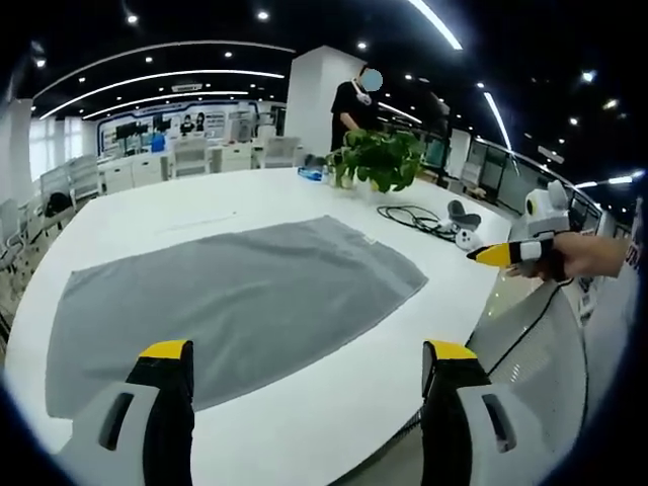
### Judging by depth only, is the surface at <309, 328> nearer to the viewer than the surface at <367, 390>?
No

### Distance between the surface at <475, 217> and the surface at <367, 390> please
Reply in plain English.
The distance of the surface at <475, 217> from the surface at <367, 390> is about 29.5 inches.

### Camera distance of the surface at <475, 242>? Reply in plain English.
From where the picture was taken, the surface at <475, 242> is about 20.8 inches away.

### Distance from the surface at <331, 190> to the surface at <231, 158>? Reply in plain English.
As the crow flies, the surface at <231, 158> to the surface at <331, 190> is 83.0 inches.

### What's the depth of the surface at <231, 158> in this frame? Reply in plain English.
The camera sees the surface at <231, 158> at a depth of 95.0 inches.

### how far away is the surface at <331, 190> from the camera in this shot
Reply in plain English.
The surface at <331, 190> sits 34.8 inches from the camera.

